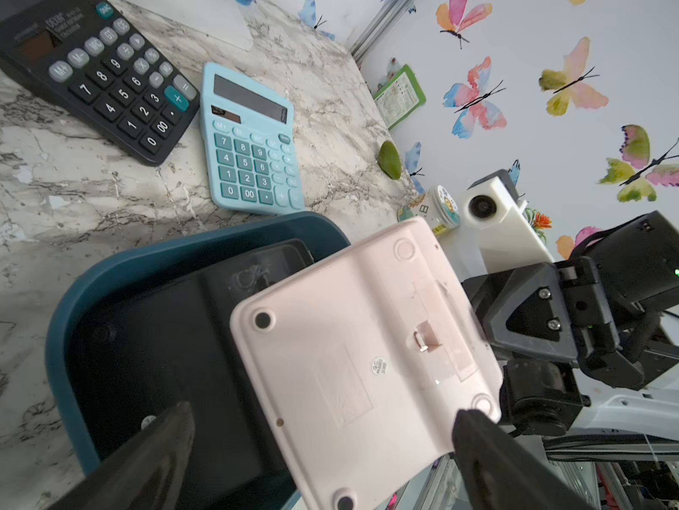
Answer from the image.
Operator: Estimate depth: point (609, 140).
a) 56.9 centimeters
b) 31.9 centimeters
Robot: a)
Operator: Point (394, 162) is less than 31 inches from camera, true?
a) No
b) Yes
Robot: b)
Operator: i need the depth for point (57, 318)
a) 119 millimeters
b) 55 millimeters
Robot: a)
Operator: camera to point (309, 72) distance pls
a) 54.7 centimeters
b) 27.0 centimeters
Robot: a)
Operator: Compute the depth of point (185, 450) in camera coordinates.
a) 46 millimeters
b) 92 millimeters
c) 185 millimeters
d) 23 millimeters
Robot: b)
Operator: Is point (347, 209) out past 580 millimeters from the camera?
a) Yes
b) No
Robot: b)
